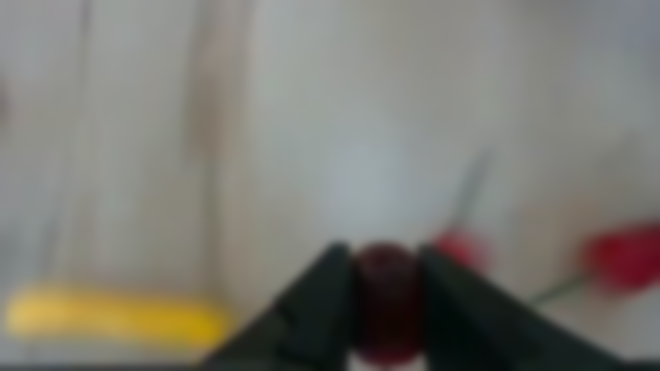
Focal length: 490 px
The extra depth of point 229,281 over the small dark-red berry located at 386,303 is seven centimetres.
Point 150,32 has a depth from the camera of seventeen centimetres.
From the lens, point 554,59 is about eighteen centimetres away.
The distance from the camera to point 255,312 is sixteen centimetres.
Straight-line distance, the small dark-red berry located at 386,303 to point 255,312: eight centimetres.
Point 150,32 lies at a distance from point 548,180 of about fifteen centimetres.
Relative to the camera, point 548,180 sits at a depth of eighteen centimetres.
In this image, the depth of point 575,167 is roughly eighteen centimetres.
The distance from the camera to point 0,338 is sixteen centimetres.
